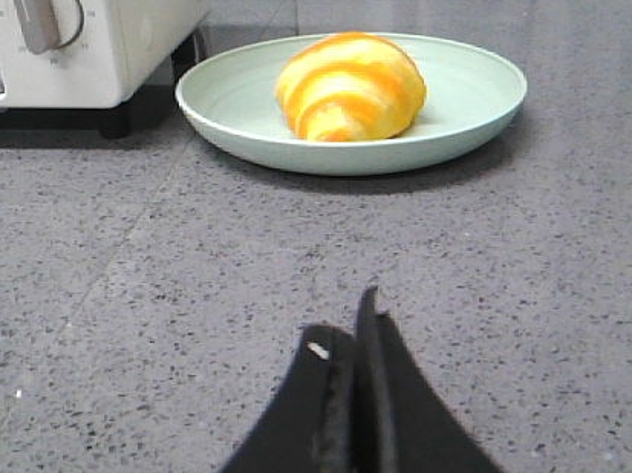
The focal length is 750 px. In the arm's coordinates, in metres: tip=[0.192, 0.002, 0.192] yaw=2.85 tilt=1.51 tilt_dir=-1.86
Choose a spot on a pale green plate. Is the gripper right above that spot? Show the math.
Pale green plate: pixel (473, 107)
Going straight down, the gripper lands: below the image
Error right in the image ≈ 0.072 m
Error up in the image ≈ 0.323 m
Image right, in the arm's axes = (cos(yaw), sin(yaw)) = (cos(2.85), sin(2.85)) = (-0.958, 0.287)
Image up, in the arm's axes = (-sin(yaw), cos(yaw)) = (-0.287, -0.958)
Move = error right * image right + error up * image up = 0.072 * (-0.958, 0.287) + 0.323 * (-0.287, -0.958) = (-0.162, -0.289) m
Goal = tip + move = (0.192, 0.002) + (-0.162, -0.289) = (0.030, -0.287) m
Length of the move = sqrt((-0.162)^2 + (-0.289)^2) = 0.331 m
Lined up (within 0.02 m)? 0.331 >= 0.02, so no
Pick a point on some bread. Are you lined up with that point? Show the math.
Bread: pixel (349, 89)
Going straight down, the gripper lands: below the image
Error right in the image ≈ 0.001 m
Error up in the image ≈ 0.275 m
Image right, in the arm's axes = (cos(yaw), sin(yaw)) = (cos(2.85), sin(2.85)) = (-0.958, 0.287)
Image up, in the arm's axes = (-sin(yaw), cos(yaw)) = (-0.287, -0.958)
Move = error right * image right + error up * image up = 0.001 * (-0.958, 0.287) + 0.275 * (-0.287, -0.958) = (-0.080, -0.263) m
Goal = tip + move = (0.192, 0.002) + (-0.080, -0.263) = (0.112, -0.261) m
Length of the move = sqrt((-0.080)^2 + (-0.263)^2) = 0.275 m
Lined up (within 0.02 m)? 0.275 >= 0.02, so no
